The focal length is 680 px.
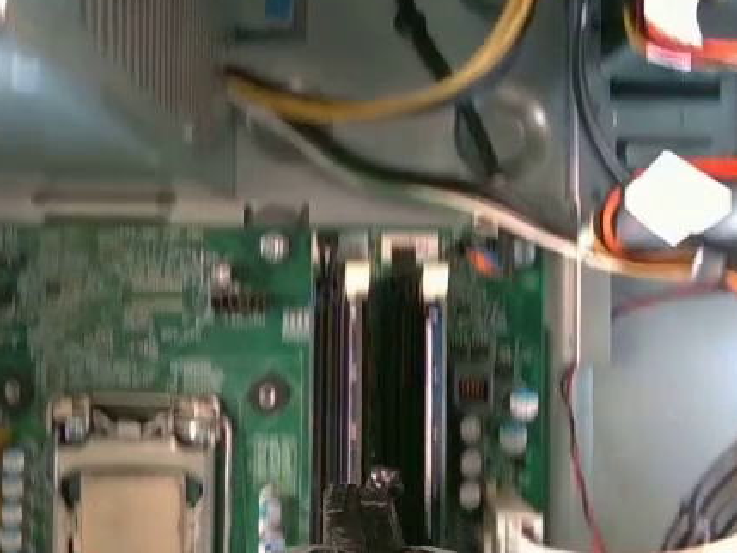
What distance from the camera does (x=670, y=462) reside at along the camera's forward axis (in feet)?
0.731

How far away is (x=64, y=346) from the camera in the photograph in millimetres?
196

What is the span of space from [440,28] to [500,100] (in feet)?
0.097

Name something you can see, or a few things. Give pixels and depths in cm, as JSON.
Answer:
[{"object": "processor socket", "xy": [133, 504], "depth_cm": 19.3}]

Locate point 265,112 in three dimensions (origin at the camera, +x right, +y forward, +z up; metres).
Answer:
(-0.029, 0.189, 0.046)

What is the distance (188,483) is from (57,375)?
0.165ft

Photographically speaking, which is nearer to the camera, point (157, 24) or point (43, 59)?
point (43, 59)

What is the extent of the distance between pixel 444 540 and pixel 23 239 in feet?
0.485

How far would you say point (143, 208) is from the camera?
20.0 cm

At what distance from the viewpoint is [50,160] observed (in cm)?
13.4

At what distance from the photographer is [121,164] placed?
0.139 meters

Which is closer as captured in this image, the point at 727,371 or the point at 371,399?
the point at 371,399

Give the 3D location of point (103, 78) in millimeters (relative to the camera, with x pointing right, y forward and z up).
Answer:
(-34, 85, 26)

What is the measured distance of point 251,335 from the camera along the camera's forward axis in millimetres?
200

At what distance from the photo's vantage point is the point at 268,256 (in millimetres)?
199

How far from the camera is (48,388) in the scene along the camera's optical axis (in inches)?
7.70

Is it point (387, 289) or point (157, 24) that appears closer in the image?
point (157, 24)

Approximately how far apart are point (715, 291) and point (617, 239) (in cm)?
6.0
